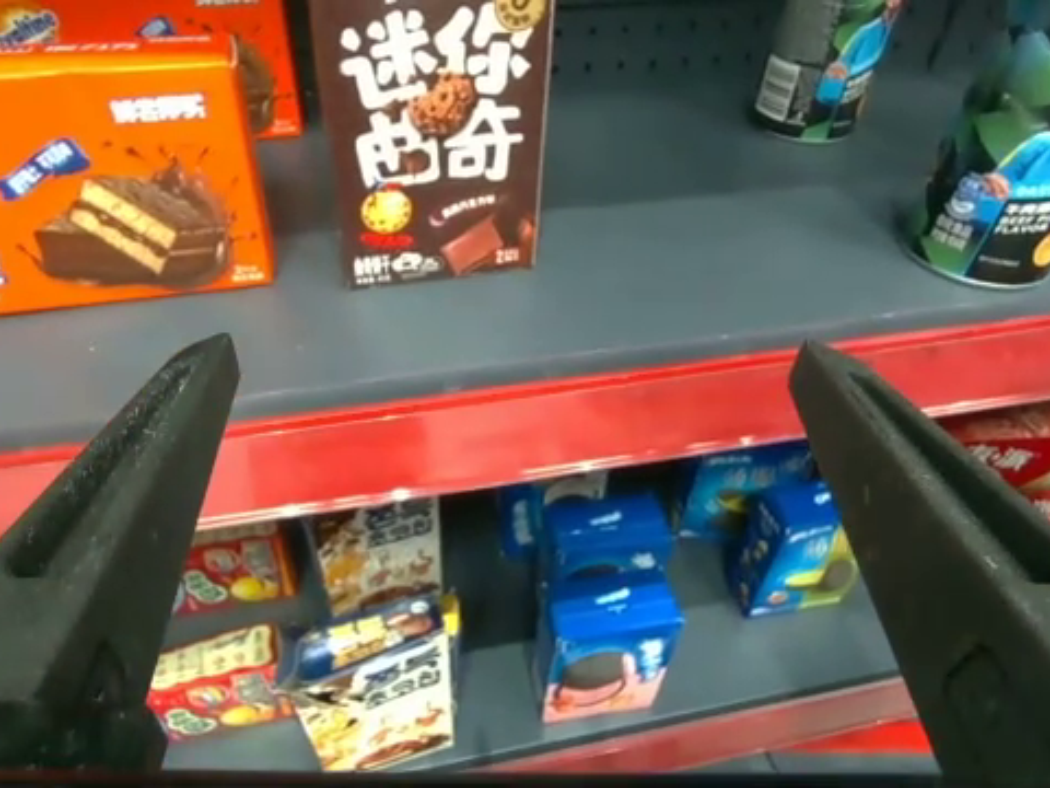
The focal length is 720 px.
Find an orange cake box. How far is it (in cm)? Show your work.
Pixel: (22, 178)
Opposite edges: (5, 48), (20, 311)
Apparent size = √((20 - 5)² + (311 - 48)²) = 263 px
Real size ≈ 10.9 cm
Depth = focal length · real size / apparent size = 720 · 10.9 / 263 = 29.8 cm
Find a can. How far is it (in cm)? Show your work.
Pixel: (819, 95)
Opposite edges: (775, 44), (870, 79)
Apparent size = √((870 - 775)² + (79 - 44)²) = 101 px
Real size ≈ 6.0 cm
Depth = focal length · real size / apparent size = 720 · 6.0 / 101 = 42.8 cm
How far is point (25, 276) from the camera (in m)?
0.31
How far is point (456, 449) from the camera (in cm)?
29.6
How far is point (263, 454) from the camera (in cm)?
28.0
